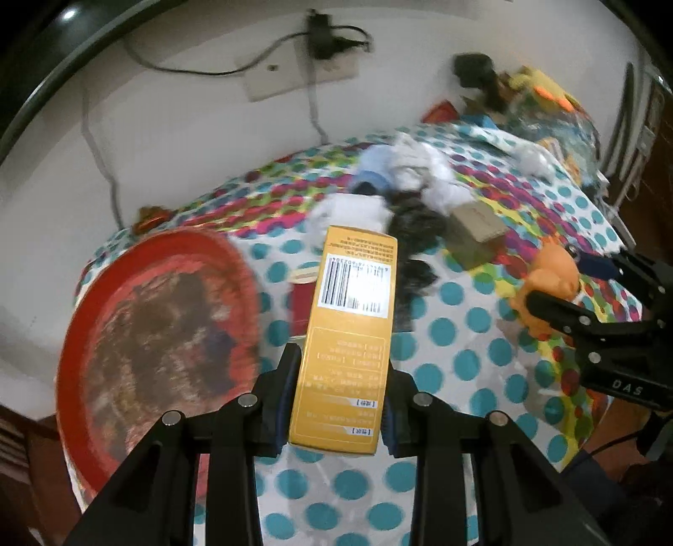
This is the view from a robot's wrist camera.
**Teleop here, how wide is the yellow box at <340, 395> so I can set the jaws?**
Around 1.1 inches across.

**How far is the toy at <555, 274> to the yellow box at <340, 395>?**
Approximately 6.4 inches.

